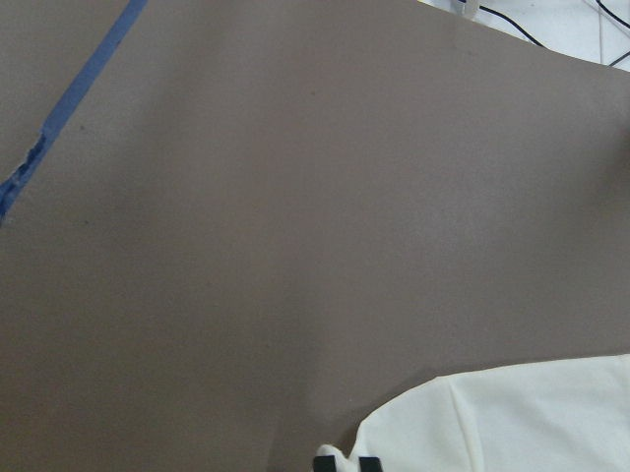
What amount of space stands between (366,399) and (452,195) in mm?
129

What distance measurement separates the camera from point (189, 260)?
0.733 feet

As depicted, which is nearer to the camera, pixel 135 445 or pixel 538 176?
pixel 135 445

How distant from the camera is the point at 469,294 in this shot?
0.245 m

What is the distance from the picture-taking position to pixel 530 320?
0.246 m

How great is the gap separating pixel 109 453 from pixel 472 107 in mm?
280

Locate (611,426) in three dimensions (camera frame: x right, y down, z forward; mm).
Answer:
(149, 95, 229)

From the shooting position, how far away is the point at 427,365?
0.225 m

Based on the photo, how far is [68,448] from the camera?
18.2cm

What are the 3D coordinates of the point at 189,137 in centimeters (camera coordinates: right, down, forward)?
(-6.9, -5.6, 25.1)

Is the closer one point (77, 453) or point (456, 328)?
point (77, 453)

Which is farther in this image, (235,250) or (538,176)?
(538,176)

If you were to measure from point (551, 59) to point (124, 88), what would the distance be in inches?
11.63

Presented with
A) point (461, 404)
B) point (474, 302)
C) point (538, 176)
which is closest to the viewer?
point (461, 404)

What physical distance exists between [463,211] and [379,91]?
9.3cm

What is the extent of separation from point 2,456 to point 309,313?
137 mm

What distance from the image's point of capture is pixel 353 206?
254 millimetres

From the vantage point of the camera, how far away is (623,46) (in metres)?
0.529

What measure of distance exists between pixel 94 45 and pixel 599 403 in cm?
33.7

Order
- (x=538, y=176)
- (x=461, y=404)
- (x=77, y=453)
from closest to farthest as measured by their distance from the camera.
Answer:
(x=77, y=453) → (x=461, y=404) → (x=538, y=176)

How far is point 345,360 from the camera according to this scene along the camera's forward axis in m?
0.218

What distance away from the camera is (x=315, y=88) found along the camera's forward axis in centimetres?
28.2

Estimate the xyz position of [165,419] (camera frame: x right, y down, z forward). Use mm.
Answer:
(-63, 77, 194)
